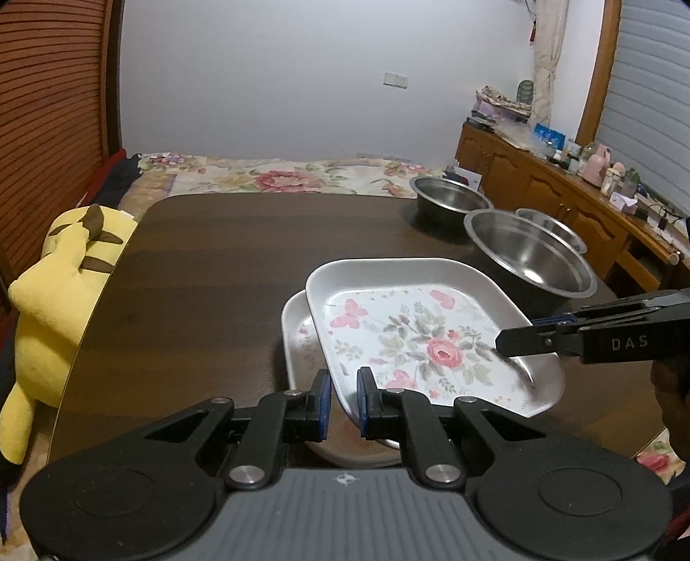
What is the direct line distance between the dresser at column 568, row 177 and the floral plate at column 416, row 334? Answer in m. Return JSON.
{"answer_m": 1.716}
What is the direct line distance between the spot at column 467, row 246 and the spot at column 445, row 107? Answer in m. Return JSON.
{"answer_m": 2.177}
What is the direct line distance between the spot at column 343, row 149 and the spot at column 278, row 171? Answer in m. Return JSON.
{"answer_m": 1.029}
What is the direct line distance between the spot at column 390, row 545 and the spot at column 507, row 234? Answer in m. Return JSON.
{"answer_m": 0.429}
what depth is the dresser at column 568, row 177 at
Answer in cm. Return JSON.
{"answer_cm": 138.3}
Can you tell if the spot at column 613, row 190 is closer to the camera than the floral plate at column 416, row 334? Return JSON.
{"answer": false}
